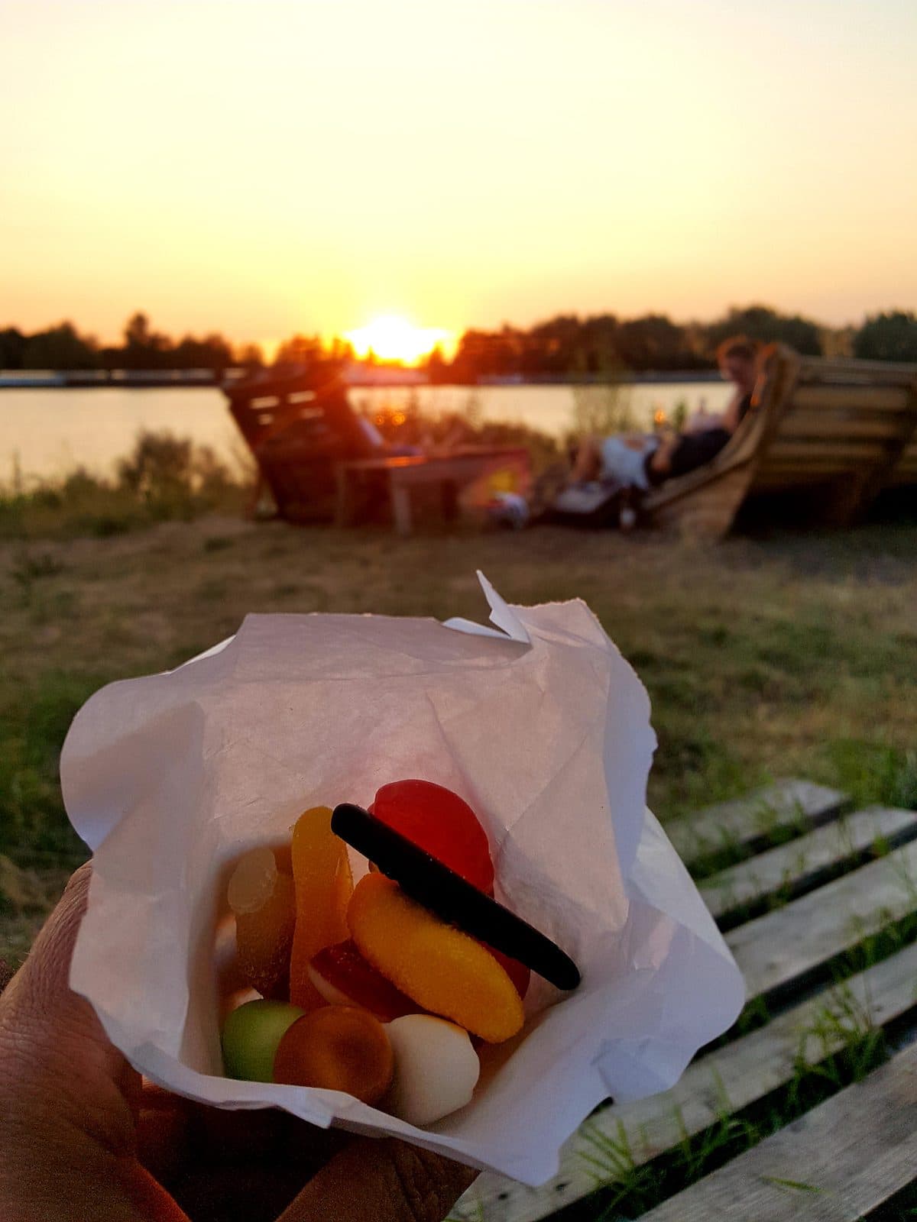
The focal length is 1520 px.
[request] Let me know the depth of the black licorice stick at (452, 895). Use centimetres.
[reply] 30.7 centimetres.
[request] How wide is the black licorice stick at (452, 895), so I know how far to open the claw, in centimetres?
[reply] 0.9 centimetres.
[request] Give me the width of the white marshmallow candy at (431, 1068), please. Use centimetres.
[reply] 2.2 centimetres.
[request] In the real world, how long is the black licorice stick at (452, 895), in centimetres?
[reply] 6.0 centimetres.
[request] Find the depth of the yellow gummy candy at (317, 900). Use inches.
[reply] 13.0 inches.
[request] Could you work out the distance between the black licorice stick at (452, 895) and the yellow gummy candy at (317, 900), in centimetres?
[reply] 3.8 centimetres.
